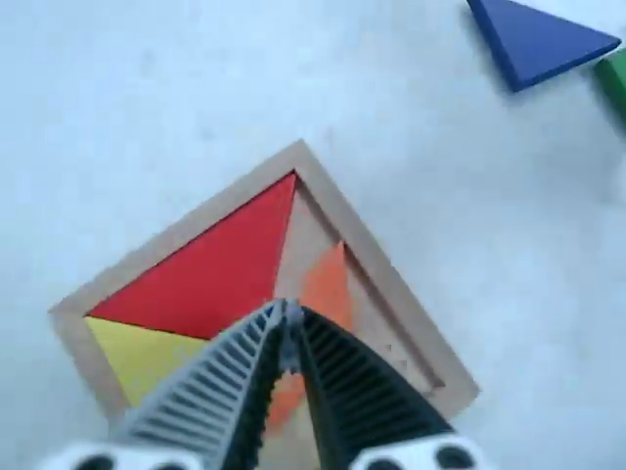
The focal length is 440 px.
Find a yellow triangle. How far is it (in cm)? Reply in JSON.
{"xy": [142, 354], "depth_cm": 16.8}
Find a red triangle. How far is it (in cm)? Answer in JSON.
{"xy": [220, 276], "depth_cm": 17.1}
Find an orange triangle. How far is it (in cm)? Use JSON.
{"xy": [325, 294], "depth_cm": 17.4}
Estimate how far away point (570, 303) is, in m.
0.172
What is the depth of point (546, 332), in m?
0.171
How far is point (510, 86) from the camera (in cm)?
18.3
